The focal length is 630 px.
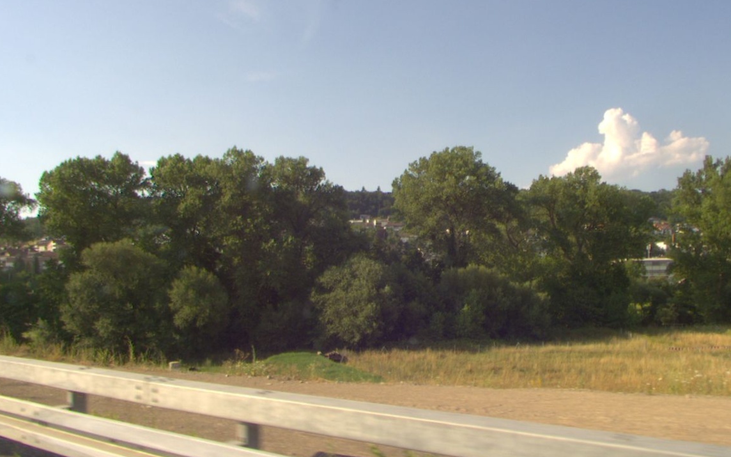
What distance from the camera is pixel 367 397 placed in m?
13.1

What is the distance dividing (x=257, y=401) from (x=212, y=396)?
128 centimetres

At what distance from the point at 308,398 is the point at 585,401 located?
19.0 ft

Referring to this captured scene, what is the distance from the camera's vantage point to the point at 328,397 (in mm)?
13041

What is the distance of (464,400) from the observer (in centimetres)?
1271

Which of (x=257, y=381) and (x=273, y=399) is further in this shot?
(x=257, y=381)

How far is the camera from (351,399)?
12878mm

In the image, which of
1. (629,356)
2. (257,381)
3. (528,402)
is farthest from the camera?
(629,356)

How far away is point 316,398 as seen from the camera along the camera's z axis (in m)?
13.0

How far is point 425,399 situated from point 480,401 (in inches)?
44.6

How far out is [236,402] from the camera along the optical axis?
41.1 feet

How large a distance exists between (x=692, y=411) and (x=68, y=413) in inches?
464

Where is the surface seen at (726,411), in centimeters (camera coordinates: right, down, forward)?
(705, 343, 1171)

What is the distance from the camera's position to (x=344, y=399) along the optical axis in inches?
507

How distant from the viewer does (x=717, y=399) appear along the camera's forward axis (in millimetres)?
13423

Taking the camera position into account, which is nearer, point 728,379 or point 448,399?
point 448,399

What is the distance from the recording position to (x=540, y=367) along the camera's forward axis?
6640 centimetres

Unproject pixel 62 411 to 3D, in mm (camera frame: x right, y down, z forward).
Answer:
(-5556, 3250, 11555)

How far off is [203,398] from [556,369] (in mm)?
56762

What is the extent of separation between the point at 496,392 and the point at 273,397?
496 cm

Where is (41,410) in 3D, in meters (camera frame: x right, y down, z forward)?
(-5.37, 2.91, 10.46)

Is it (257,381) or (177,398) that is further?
(257,381)

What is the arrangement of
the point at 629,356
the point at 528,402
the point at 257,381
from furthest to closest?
the point at 629,356
the point at 257,381
the point at 528,402
